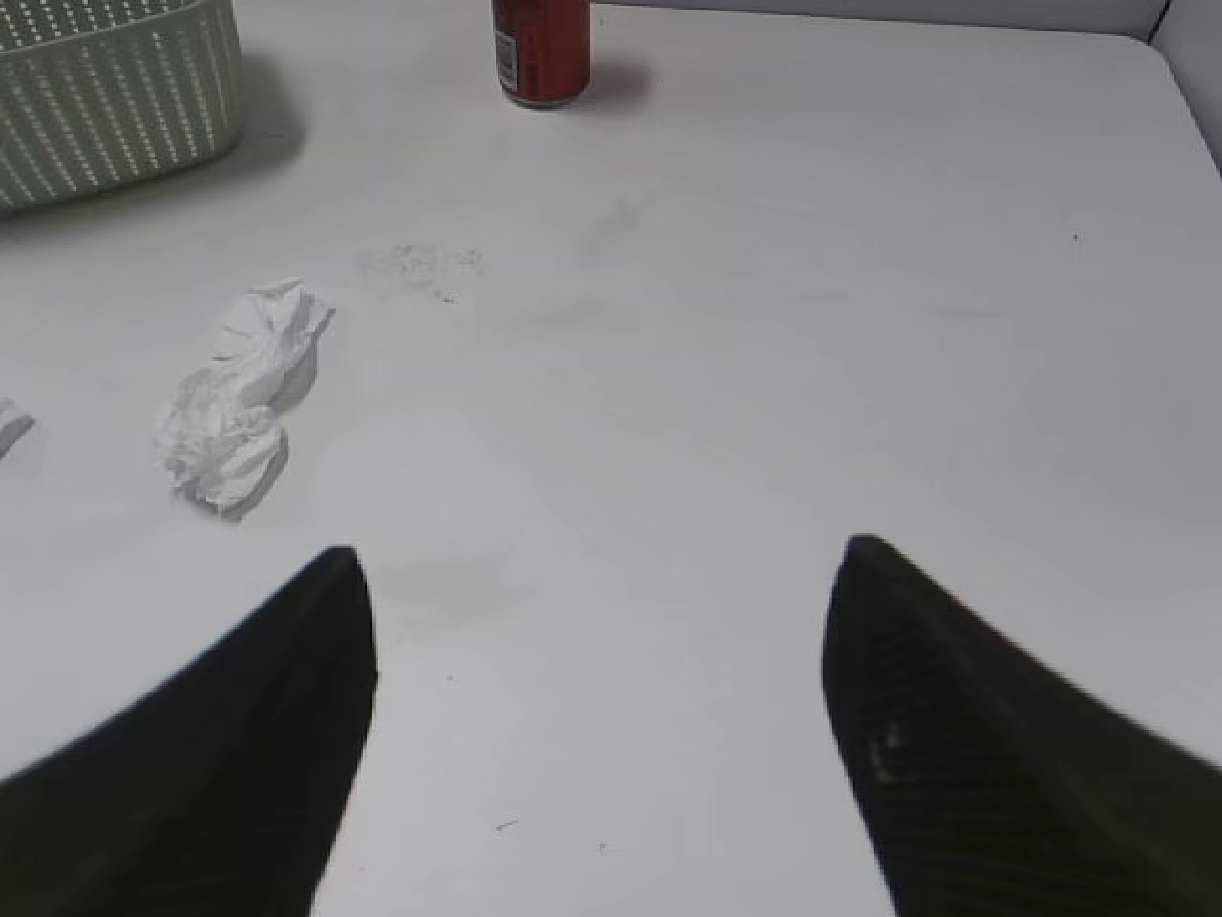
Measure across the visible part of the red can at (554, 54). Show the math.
True size ≈ 5.3 cm
Edge pixels: (497, 54), (589, 54)
Size in the image = 589 - 497 = 92 px
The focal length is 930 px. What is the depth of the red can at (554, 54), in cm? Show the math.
Distance = focal length · true size / size in the image = 930 · 5.3 / 92 = 53.6 cm
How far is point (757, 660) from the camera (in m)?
0.339
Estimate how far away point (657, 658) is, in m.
0.340
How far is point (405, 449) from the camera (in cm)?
39.9
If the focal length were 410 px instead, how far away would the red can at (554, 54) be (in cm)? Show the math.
Distance = focal length · true size / size in the image = 410 · 5.3 / 92 = 23.6 cm
